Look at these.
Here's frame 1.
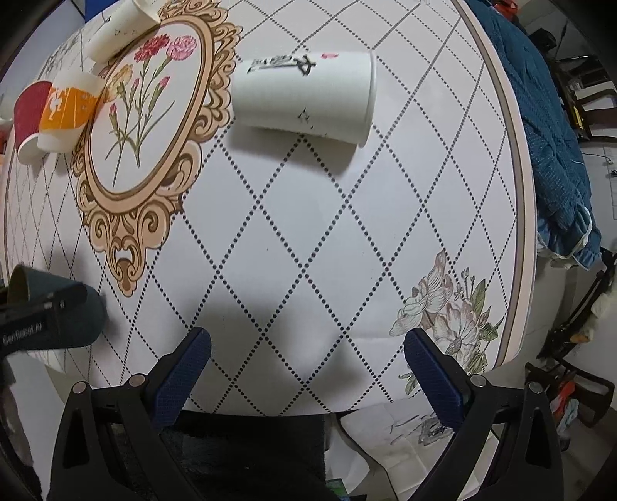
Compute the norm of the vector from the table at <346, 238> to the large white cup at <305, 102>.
approximately 105 mm
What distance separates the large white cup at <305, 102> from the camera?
approximately 116 mm
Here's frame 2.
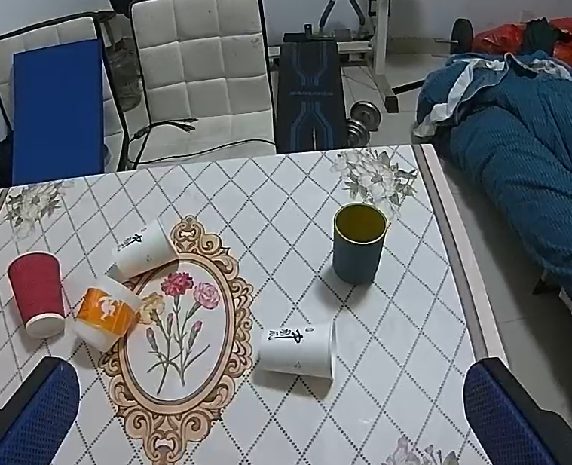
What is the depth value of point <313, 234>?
approximately 734 mm
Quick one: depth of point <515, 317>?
approximately 1406 mm
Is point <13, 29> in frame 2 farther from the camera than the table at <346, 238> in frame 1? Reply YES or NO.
YES
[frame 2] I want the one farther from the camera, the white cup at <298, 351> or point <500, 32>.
point <500, 32>
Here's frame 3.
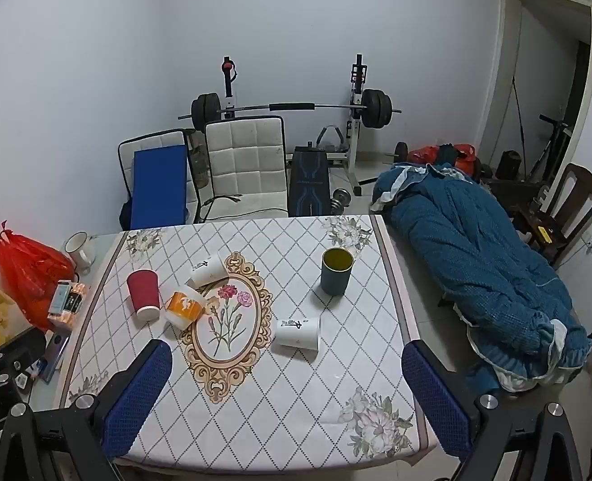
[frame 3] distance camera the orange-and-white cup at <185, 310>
approximately 563 mm
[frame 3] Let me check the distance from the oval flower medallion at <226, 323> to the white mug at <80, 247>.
approximately 545 mm
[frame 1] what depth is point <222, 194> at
approximately 174 mm
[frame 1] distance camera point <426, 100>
approximately 167 mm
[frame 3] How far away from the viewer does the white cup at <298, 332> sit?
approximately 532 mm
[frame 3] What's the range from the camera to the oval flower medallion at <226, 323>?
approximately 609 mm
